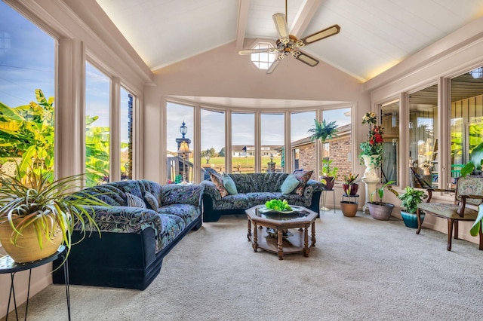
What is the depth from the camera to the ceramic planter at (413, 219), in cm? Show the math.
Edge pixels: (400, 215), (424, 215)
True span parallel to the image plane: about 39.2 cm
Span in the image = 424 - 400 = 24 px
Focal length: about 230 px
Depth = focal length * true span / span in the image = 230 * 39.2 / 24 = 375.7 cm
